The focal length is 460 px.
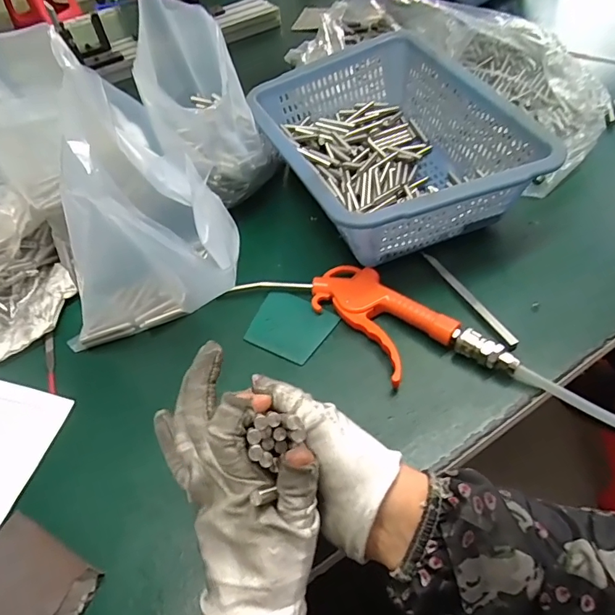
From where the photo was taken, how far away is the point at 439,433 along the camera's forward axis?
14.16 inches

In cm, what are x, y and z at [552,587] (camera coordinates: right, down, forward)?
(12.6, 14.3, 23.8)

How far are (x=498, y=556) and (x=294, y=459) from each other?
4.37 inches

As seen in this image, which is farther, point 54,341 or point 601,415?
point 54,341

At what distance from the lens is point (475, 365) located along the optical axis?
0.395 meters

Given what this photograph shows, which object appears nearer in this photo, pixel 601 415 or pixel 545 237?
pixel 601 415

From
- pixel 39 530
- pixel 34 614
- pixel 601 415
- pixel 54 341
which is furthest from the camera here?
pixel 54 341

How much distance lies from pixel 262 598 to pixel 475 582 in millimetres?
109

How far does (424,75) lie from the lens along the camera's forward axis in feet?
1.884

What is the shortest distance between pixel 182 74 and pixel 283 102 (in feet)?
0.423

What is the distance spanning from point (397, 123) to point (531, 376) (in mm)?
398

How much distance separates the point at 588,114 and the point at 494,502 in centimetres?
55.9

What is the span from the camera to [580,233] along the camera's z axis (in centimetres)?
48.5

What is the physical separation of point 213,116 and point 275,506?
330 millimetres

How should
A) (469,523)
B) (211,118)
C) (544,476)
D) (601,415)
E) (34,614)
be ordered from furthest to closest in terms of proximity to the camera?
(544,476)
(211,118)
(601,415)
(34,614)
(469,523)

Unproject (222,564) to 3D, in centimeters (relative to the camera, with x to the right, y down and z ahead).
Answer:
(-4.7, 14.1, 25.5)

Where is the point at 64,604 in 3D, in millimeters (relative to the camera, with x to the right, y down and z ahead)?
(-157, 192, 300)

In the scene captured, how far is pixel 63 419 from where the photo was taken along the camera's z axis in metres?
0.399

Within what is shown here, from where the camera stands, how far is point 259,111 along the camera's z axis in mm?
540

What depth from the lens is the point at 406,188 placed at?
531 millimetres

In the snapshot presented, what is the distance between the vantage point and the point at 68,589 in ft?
0.977

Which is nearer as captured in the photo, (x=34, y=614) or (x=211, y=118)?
(x=34, y=614)

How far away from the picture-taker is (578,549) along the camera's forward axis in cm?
23.9
